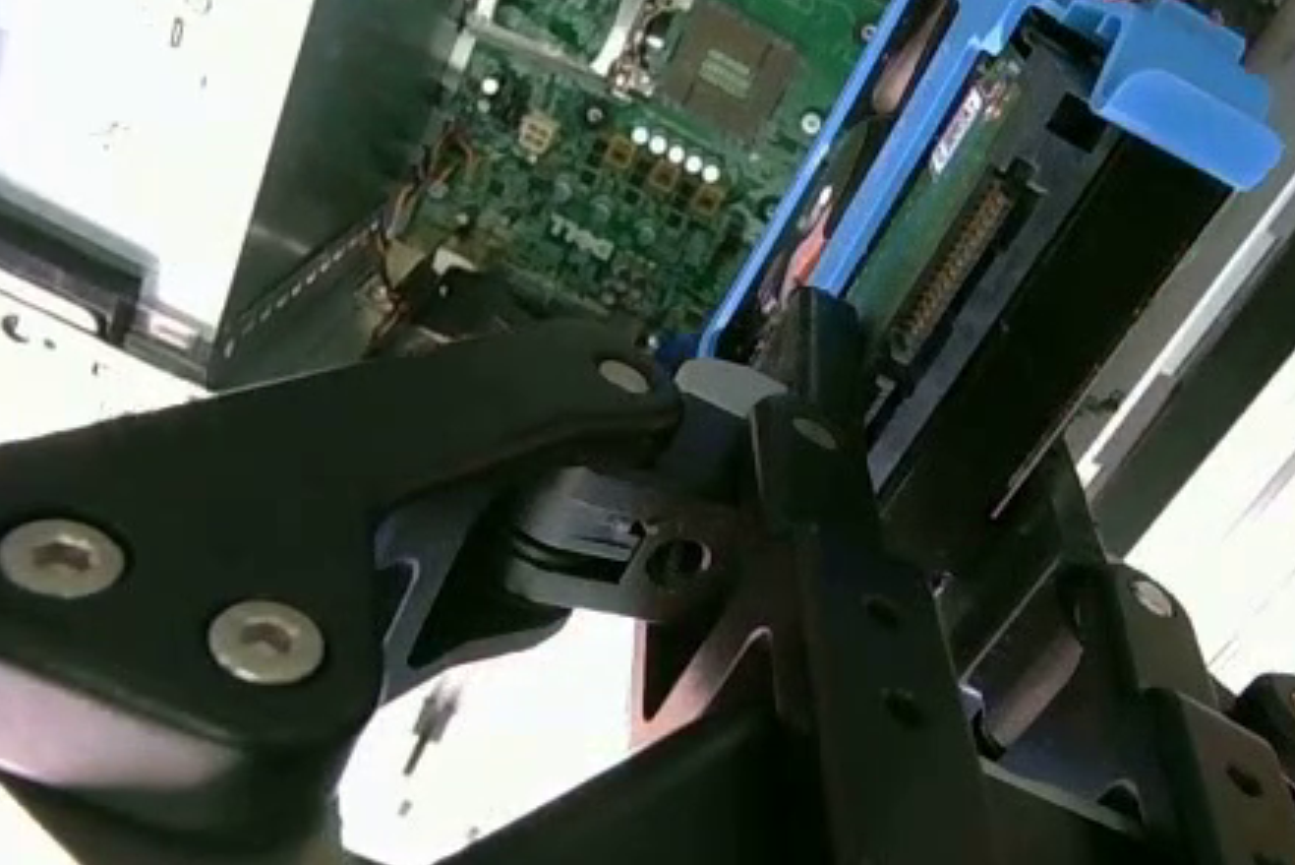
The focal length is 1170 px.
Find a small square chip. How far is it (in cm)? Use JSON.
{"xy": [733, 69], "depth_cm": 42.2}
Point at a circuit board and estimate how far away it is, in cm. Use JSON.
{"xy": [615, 190], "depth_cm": 44.7}
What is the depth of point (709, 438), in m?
0.12
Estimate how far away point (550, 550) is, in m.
0.11
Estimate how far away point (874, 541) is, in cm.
10.1
